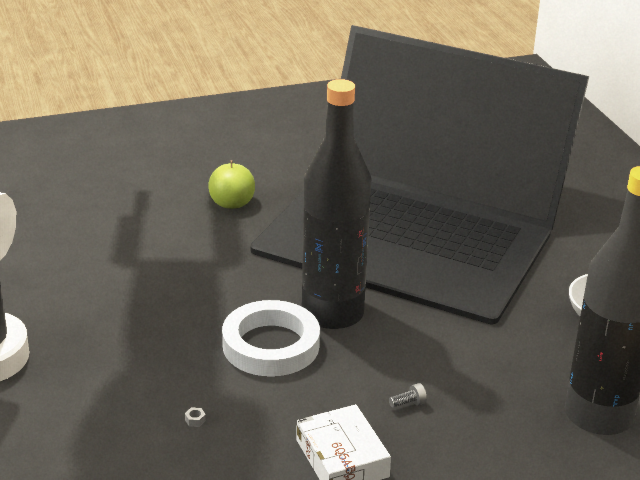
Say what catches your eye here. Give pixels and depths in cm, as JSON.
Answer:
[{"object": "box", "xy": [343, 446], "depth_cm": 125.4}, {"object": "bolt", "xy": [411, 396], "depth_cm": 134.4}]

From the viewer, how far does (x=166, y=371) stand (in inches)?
54.83

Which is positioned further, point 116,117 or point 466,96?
point 116,117

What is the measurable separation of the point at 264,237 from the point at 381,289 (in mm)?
180

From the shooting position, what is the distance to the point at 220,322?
1471 millimetres

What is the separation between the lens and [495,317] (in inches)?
58.06

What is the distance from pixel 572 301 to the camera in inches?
57.79

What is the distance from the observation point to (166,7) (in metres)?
4.525

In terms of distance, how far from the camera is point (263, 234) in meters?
1.612

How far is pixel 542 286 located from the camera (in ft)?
5.083

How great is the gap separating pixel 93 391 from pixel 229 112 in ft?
2.224

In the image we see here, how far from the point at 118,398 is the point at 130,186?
0.453m

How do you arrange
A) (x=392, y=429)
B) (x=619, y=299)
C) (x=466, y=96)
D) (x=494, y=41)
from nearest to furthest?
(x=619, y=299) < (x=392, y=429) < (x=466, y=96) < (x=494, y=41)

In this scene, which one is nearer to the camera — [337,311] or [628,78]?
[337,311]

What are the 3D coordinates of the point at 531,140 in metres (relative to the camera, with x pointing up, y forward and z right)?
(0.132, 1.634, 0.280)

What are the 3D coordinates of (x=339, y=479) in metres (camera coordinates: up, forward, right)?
(-0.239, 1.231, 0.019)

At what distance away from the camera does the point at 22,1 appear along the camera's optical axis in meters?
4.539

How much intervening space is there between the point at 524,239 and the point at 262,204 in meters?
0.359
